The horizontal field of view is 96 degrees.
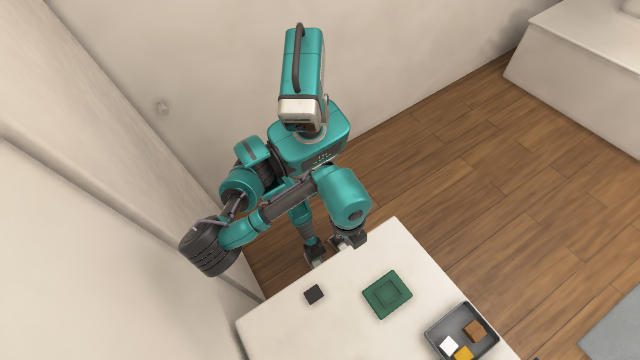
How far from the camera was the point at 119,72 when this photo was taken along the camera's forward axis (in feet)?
3.669

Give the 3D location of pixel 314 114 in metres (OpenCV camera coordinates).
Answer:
(-0.012, -0.143, 0.633)

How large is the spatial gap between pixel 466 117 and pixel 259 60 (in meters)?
1.809

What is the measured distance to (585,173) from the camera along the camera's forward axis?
6.710 feet

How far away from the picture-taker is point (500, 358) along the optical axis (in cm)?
82.7

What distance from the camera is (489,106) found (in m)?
2.447

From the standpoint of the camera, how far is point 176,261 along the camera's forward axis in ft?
2.670

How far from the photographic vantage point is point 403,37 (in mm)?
1854

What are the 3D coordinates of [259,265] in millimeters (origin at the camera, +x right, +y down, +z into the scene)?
(-395, 558, 1891)

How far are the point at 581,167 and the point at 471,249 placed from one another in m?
1.081

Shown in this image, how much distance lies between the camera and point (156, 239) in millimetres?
766

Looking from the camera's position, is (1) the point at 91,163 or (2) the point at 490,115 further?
(2) the point at 490,115

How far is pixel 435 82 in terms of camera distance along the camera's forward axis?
246.7 cm

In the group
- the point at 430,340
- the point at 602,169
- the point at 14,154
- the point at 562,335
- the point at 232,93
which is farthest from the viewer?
the point at 602,169

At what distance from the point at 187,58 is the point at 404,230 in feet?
3.678

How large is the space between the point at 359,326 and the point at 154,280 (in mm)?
601

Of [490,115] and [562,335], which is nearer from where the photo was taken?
[562,335]

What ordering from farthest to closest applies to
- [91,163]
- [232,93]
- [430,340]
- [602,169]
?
[602,169]
[232,93]
[430,340]
[91,163]

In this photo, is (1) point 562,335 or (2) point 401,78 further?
(2) point 401,78

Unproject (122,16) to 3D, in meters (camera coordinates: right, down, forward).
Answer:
(-0.683, -0.566, 1.003)

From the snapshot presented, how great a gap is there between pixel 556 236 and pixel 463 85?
4.744 feet

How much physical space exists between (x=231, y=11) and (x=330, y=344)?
1.287 m

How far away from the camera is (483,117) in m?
2.389
